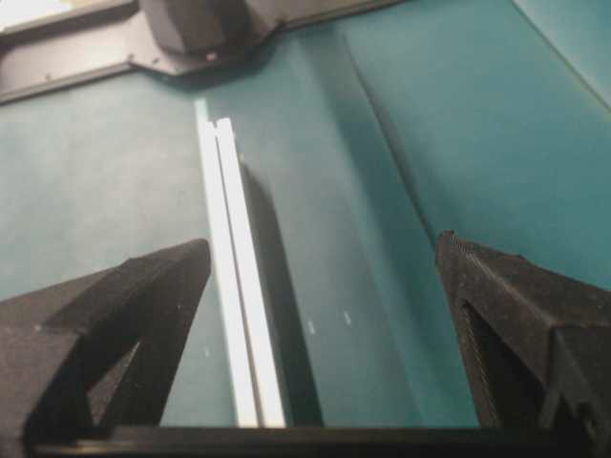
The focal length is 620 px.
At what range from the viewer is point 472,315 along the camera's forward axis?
135 mm

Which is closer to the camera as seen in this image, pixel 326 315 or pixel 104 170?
pixel 326 315

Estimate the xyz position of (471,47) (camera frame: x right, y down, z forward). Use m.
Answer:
(0.189, -0.213, 0.691)

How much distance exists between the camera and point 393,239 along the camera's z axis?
53.7 centimetres

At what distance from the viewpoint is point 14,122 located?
73.2cm

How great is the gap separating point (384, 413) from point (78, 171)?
1.364ft

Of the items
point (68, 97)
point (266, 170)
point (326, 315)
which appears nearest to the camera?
point (326, 315)

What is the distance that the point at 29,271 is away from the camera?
1.896 ft

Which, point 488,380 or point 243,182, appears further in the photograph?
point 243,182

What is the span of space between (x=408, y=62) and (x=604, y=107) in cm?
20.9

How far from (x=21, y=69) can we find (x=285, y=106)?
0.38 m

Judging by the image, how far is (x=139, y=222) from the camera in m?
0.60

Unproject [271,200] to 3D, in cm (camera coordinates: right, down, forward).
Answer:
(-2.8, -3.5, 58.8)

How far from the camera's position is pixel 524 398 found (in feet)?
0.40

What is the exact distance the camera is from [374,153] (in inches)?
23.91

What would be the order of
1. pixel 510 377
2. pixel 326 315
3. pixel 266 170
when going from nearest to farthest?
pixel 510 377, pixel 326 315, pixel 266 170

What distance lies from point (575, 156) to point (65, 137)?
0.53 metres

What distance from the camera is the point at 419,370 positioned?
458mm

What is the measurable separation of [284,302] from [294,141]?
0.20 meters

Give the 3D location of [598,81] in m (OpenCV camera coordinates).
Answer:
(0.299, -0.158, 0.624)

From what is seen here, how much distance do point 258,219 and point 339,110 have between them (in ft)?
0.54

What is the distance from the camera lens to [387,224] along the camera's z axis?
0.55 m

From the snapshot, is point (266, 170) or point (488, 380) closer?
point (488, 380)
